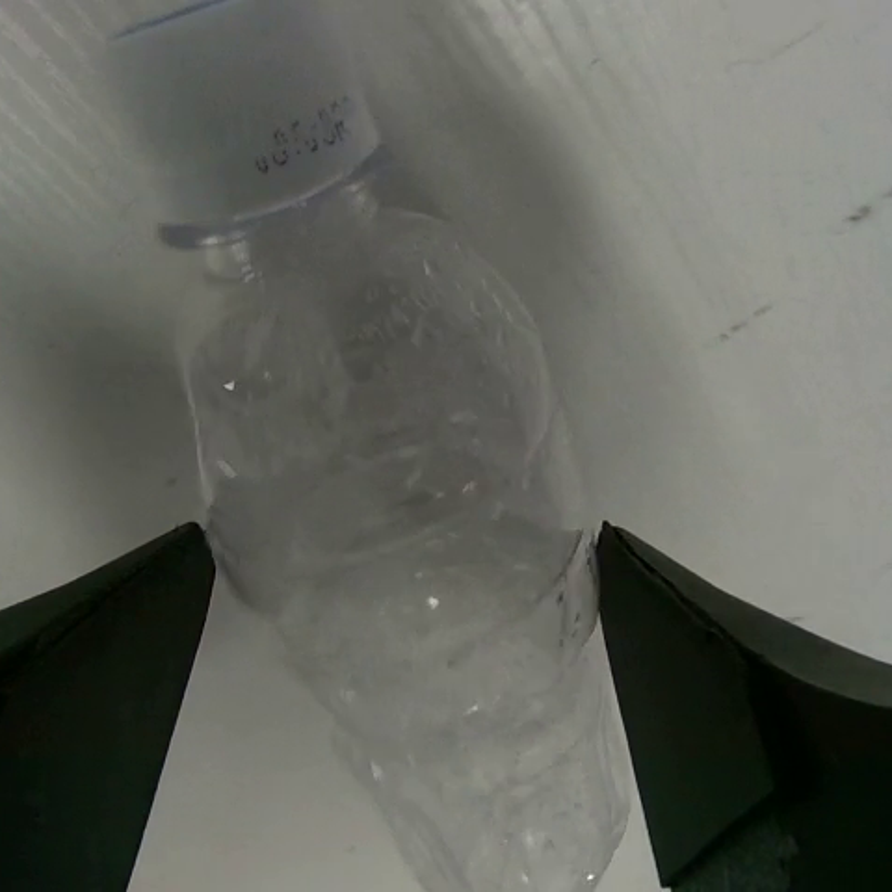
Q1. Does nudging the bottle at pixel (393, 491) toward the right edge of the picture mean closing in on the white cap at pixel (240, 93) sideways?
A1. no

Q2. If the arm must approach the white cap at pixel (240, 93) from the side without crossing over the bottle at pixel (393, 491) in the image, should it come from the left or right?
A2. left

